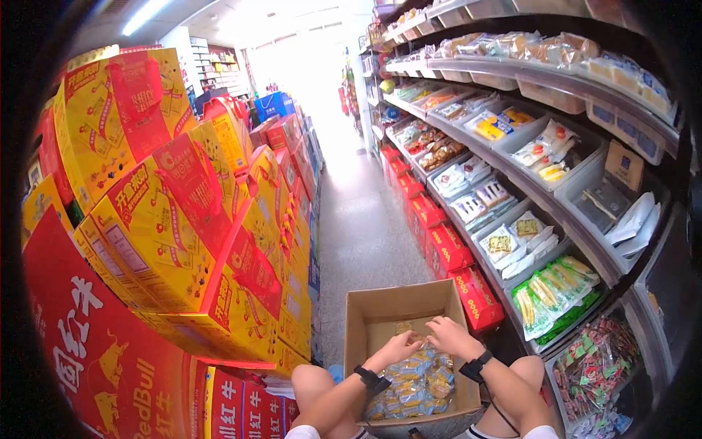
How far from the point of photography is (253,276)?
22.15 inches

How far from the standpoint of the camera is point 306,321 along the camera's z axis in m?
0.90

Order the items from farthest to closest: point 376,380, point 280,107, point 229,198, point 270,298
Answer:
point 280,107
point 270,298
point 229,198
point 376,380

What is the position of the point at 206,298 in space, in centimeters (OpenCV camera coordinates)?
(-33.7, 14.9, 37.4)

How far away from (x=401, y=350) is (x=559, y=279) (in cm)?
49.3

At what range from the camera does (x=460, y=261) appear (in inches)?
34.29

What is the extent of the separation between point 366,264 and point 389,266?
0.503 feet

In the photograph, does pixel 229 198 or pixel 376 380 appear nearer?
pixel 376 380

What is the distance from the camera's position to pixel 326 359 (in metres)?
0.97

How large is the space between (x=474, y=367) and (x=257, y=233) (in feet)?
2.31

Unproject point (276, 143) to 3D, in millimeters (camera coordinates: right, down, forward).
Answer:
(-605, -582, 1388)

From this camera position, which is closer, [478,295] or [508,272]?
[508,272]

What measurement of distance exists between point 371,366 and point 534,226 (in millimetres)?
690

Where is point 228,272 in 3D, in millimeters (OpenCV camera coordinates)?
(-320, 105, 452)

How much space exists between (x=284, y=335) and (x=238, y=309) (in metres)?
0.27

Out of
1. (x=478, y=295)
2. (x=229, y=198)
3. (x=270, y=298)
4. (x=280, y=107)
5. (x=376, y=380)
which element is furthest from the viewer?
(x=280, y=107)

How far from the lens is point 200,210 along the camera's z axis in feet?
1.36

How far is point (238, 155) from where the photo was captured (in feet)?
2.41

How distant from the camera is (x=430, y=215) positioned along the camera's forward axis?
44.74 inches

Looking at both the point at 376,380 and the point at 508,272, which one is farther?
the point at 508,272

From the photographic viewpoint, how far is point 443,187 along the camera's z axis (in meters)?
0.99

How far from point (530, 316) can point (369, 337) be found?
30.34 inches

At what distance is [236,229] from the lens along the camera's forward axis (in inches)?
21.43
